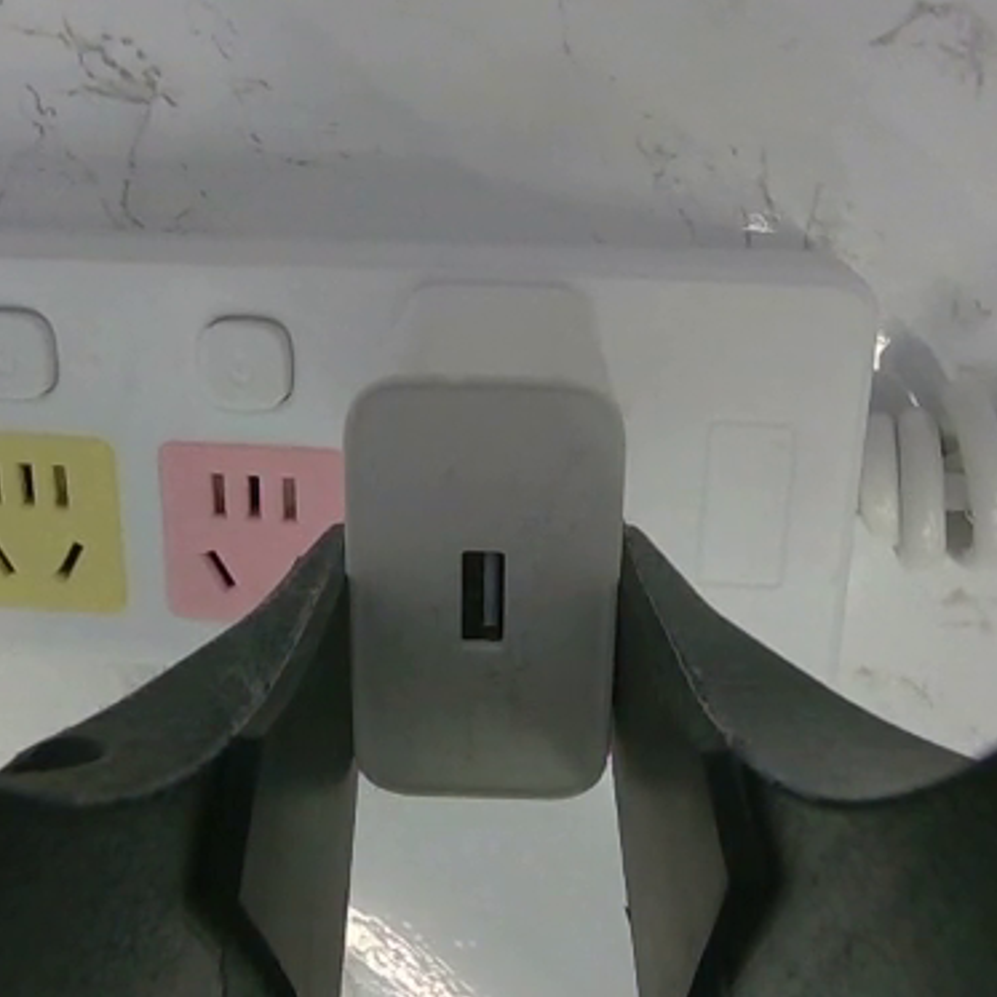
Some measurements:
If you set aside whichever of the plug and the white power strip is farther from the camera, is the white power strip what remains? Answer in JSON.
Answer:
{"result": "no"}
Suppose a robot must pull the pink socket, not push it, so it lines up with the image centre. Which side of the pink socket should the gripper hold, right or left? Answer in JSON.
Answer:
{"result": "right"}
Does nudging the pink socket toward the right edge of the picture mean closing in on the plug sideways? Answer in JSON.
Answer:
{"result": "yes"}
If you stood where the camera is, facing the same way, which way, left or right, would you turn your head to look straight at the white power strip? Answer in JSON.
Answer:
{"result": "right"}
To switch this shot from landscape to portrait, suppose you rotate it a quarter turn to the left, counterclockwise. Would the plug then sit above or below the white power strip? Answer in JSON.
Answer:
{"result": "below"}
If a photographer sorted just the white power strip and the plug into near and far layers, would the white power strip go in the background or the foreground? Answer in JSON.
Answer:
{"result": "the background"}
